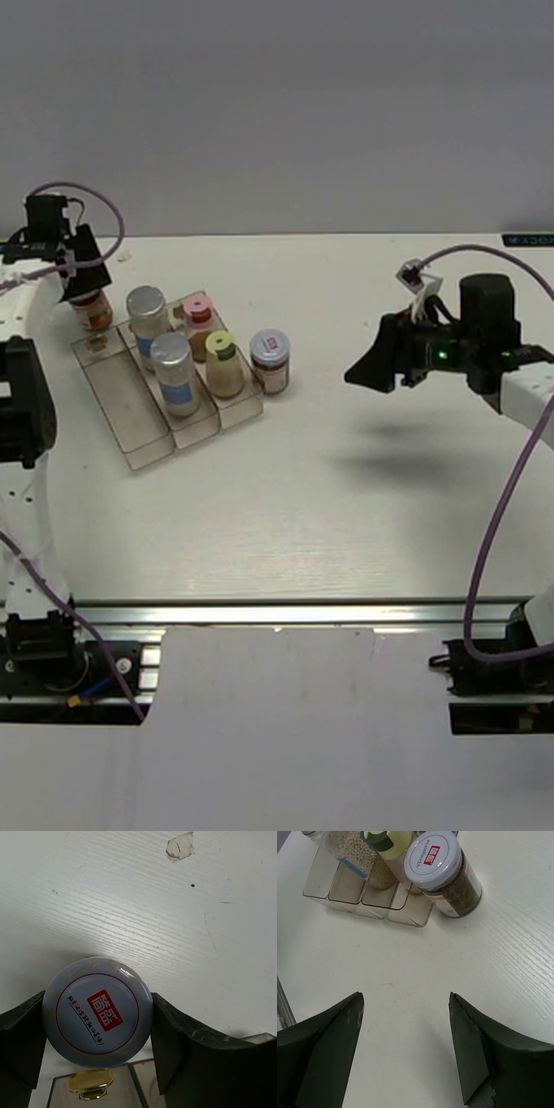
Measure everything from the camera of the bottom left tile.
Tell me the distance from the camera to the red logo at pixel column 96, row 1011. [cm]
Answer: 12.0
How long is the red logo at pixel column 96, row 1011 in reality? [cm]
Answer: 2.0
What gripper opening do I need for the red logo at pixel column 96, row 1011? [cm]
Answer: 1.1
